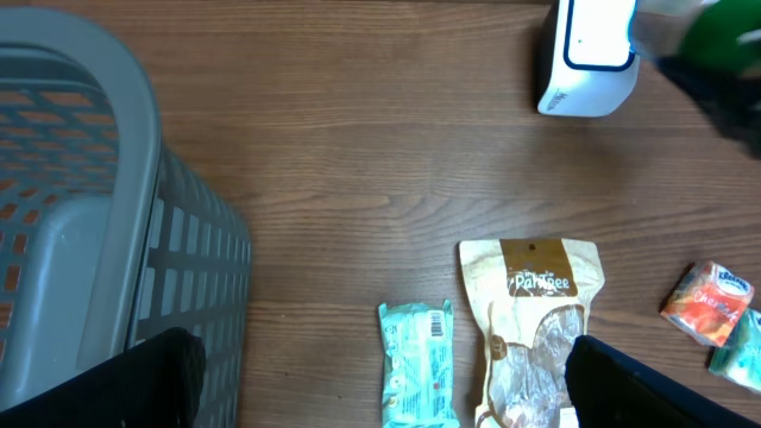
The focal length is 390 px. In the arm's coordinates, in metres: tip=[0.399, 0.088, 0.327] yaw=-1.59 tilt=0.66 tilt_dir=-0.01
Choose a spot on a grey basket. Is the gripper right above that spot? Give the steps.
Grey basket: pixel (125, 243)
Going straight down, the gripper lands at: (382, 308)
Error right in the picture ≈ -0.088 m
Error up in the picture ≈ 0.029 m
Picture right, in the arm's axes = (cos(yaw), sin(yaw)) = (cos(-1.59), sin(-1.59)) = (-0.019, -1.000)
Picture up, in the arm's axes = (-sin(yaw), cos(yaw)) = (1.000, -0.019)
Move = error right × picture right + error up × picture up = -0.088 × (-0.019, -1.000) + 0.029 × (1.000, -0.019) = (0.031, 0.087) m
Goal = tip + move = (0.399, 0.088) + (0.031, 0.087) = (0.430, 0.175) m
Length of the move = √(0.031² + 0.087²) = 0.092 m
Lined up (within 0.02 m)? 0.092 ≥ 0.02, so no
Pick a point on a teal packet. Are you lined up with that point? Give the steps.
Teal packet: pixel (416, 325)
Going straight down, the gripper lands at: (382, 308)
Error right in the picture ≈ 0.035 m
Error up in the picture ≈ -0.016 m
Picture right, in the arm's axes = (cos(yaw), sin(yaw)) = (cos(-1.59), sin(-1.59)) = (-0.019, -1.000)
Picture up, in the arm's axes = (-sin(yaw), cos(yaw)) = (1.000, -0.019)
Move = error right × picture right + error up × picture up = 0.035 × (-0.019, -1.000) + (-0.016) × (1.000, -0.019) = (-0.017, -0.035) m
Goal = tip + move = (0.399, 0.088) + (-0.017, -0.035) = (0.382, 0.053) m
Length of the move = √((-0.017)² + (-0.035)²) = 0.039 m
Lined up (within 0.02 m)? 0.039 ≥ 0.02, so no
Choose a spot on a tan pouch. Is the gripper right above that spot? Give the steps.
Tan pouch: pixel (535, 278)
Going straight down, the gripper lands at: (382, 308)
Error right in the picture ≈ 0.154 m
Error up in the picture ≈ 0.031 m
Picture right, in the arm's axes = (cos(yaw), sin(yaw)) = (cos(-1.59), sin(-1.59)) = (-0.019, -1.000)
Picture up, in the arm's axes = (-sin(yaw), cos(yaw)) = (1.000, -0.019)
Move = error right × picture right + error up × picture up = 0.154 × (-0.019, -1.000) + 0.031 × (1.000, -0.019) = (0.028, -0.155) m
Goal = tip + move = (0.399, 0.088) + (0.028, -0.155) = (0.427, -0.067) m
Length of the move = √(0.028² + (-0.155)²) = 0.158 m
Lined up (within 0.02 m)? 0.158 ≥ 0.02, so no
